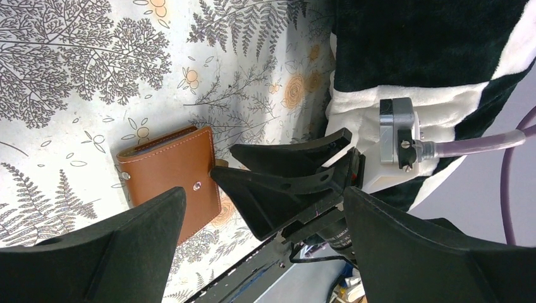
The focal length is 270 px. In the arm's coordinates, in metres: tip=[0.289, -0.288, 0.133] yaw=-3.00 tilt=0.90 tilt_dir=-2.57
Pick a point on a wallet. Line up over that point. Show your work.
Wallet: pixel (170, 162)
Spot straight below the gripper: (152, 127)
Offset right in the image ~ -0.001 m
Offset up in the image ~ -0.026 m
Image right, in the arm's axes = (cos(yaw), sin(yaw)) = (cos(-3.00), sin(-3.00)) = (-0.990, -0.141)
Image up, in the arm's axes = (-sin(yaw), cos(yaw)) = (0.141, -0.990)
Move = offset right * image right + offset up * image up = -0.001 * (-0.990, -0.141) + (-0.026) * (0.141, -0.990) = (-0.003, 0.026) m
Goal = tip + move = (0.289, -0.288) + (-0.003, 0.026) = (0.286, -0.262) m
Length of the move = sqrt((-0.003)**2 + 0.026**2) = 0.026 m
Lined up already (within 0.02 m)? 0.026 >= 0.02, so no
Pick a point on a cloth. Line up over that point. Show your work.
Cloth: pixel (123, 71)
Spot straight below the gripper: (152, 127)
Offset right in the image ~ -0.011 m
Offset up in the image ~ 0.047 m
Image right, in the arm's axes = (cos(yaw), sin(yaw)) = (cos(-3.00), sin(-3.00)) = (-0.990, -0.141)
Image up, in the arm's axes = (-sin(yaw), cos(yaw)) = (0.141, -0.990)
Move = offset right * image right + offset up * image up = -0.011 * (-0.990, -0.141) + 0.047 * (0.141, -0.990) = (0.018, -0.045) m
Goal = tip + move = (0.289, -0.288) + (0.018, -0.045) = (0.307, -0.333) m
Length of the move = sqrt(0.018**2 + (-0.045)**2) = 0.048 m
Lined up already (within 0.02 m)? 0.048 >= 0.02, so no
